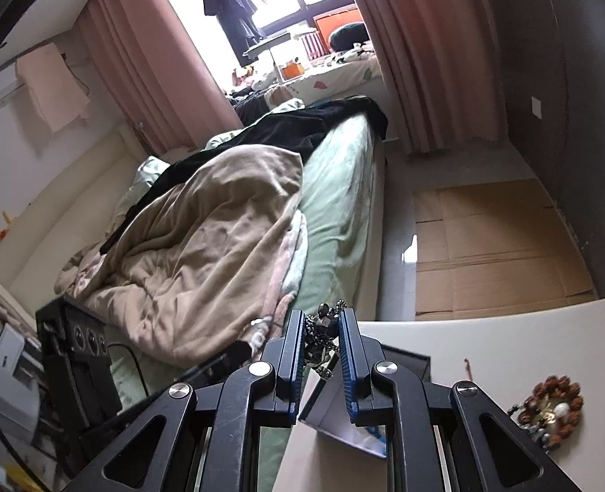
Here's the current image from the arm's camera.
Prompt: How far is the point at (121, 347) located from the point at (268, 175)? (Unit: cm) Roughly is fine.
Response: 60 cm

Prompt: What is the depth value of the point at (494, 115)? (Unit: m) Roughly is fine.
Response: 1.05 m

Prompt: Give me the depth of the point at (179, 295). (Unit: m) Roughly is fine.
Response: 0.47 m

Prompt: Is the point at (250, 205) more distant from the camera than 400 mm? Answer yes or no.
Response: Yes

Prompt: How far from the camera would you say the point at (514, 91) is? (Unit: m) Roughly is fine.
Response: 0.84 m

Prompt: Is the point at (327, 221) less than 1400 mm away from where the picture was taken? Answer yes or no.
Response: Yes

